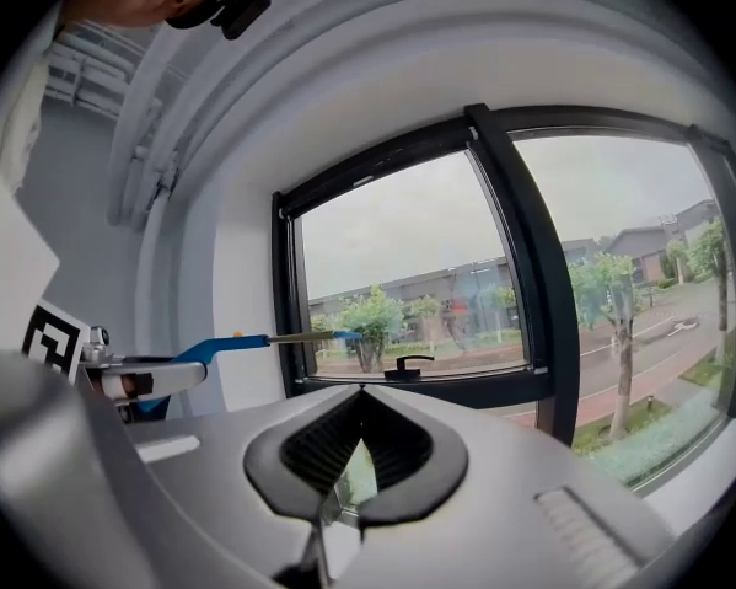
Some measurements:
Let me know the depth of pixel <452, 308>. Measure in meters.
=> 0.563 m
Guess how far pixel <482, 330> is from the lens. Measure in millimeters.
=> 517 mm
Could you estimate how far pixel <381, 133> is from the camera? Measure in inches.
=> 22.0 in
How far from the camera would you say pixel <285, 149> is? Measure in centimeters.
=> 55.4 cm
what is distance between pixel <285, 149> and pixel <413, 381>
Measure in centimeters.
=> 91.3 cm
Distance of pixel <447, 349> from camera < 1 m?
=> Yep
